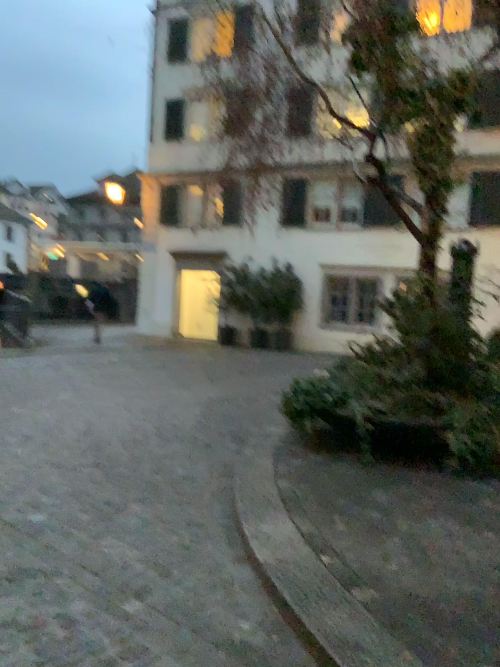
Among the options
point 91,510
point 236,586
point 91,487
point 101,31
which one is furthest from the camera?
point 101,31

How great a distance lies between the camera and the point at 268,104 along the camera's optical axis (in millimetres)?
4344

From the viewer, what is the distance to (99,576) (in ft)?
8.58

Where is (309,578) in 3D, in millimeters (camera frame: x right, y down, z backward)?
(269, 1115, -2443)

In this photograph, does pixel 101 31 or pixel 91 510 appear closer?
pixel 91 510

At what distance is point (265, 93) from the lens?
14.2 feet

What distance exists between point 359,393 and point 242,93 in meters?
2.62

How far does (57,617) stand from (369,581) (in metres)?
1.34

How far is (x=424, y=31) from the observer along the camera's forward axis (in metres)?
3.14

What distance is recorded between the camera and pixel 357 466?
435cm

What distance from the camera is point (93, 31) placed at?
4.39 metres

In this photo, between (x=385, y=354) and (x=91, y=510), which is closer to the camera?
(x=91, y=510)

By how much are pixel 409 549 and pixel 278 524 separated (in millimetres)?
697

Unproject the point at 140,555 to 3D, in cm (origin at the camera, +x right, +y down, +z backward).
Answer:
(-56, 118, -285)

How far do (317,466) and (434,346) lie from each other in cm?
153

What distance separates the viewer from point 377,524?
3.06 meters

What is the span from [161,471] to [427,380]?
94.1 inches

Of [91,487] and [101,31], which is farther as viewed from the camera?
[101,31]

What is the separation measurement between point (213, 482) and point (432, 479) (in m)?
1.59

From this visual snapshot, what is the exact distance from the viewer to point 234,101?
4.20m

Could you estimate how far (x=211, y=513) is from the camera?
137 inches

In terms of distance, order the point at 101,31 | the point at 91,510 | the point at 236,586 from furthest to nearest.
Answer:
the point at 101,31 > the point at 91,510 > the point at 236,586

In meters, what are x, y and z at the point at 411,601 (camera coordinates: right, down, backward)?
(0.67, 1.14, -2.28)
